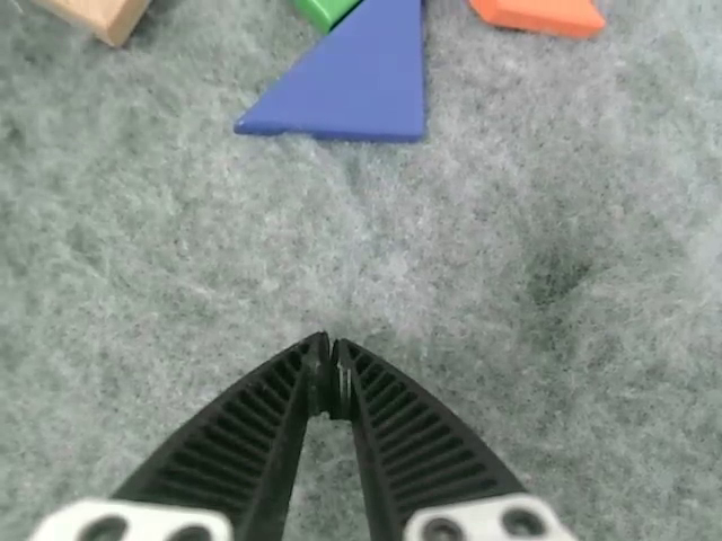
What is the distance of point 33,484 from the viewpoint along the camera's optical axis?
12.0cm

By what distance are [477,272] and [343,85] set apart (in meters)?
0.062

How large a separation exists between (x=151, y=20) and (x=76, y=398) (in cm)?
9.6

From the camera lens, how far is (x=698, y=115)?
158 millimetres

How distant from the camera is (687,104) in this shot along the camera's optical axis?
15.8 cm

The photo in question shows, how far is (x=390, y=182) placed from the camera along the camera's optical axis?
0.457ft

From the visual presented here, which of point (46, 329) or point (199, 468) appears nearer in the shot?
point (199, 468)

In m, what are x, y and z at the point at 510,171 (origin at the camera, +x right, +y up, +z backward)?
(0.040, 0.029, -0.147)

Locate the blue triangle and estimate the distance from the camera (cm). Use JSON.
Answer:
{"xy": [361, 85], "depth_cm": 13.1}

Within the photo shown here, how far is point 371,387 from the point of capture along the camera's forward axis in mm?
109

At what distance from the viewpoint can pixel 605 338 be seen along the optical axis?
14.9 cm

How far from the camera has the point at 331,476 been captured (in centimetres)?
13.3

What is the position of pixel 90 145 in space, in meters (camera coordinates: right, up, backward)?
(-0.069, 0.031, -0.125)

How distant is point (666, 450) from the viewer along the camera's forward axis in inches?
5.92

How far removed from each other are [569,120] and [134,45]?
12.1cm

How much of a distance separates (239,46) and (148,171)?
0.040m

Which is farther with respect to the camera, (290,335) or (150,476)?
(290,335)

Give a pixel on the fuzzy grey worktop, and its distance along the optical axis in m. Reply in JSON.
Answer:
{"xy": [587, 283], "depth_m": 0.149}

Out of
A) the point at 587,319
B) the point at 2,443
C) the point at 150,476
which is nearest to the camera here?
the point at 150,476
